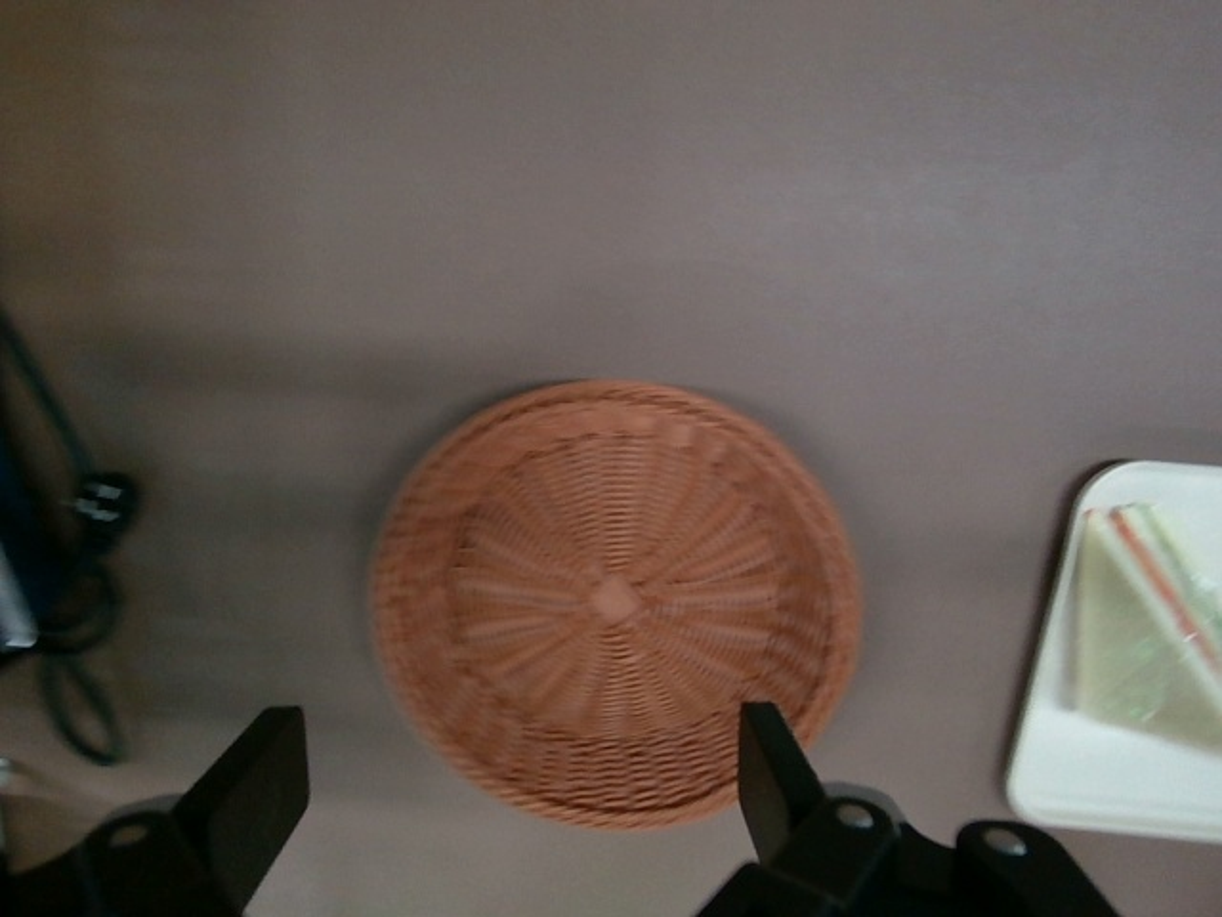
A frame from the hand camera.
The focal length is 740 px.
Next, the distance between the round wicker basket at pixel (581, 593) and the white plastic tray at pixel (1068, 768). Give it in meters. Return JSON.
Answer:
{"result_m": 0.362}
